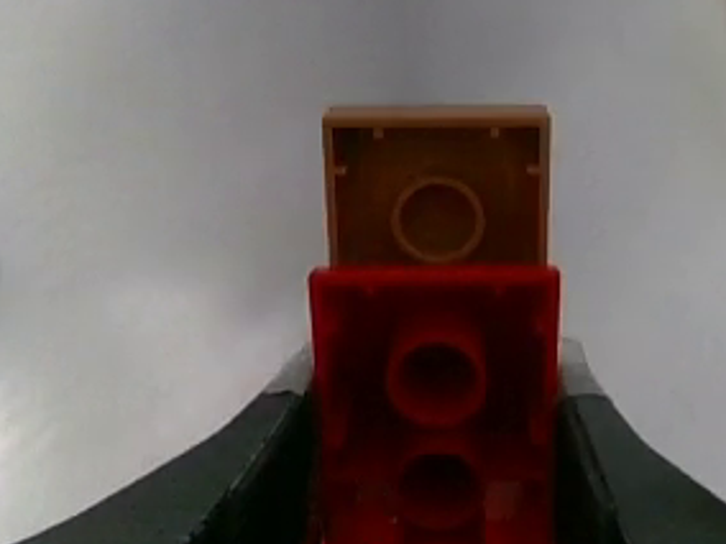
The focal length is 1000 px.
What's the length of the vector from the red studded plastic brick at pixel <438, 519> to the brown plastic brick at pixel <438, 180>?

0.046 m

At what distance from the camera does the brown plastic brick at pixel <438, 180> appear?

0.135 m

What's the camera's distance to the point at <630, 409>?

0.231 m

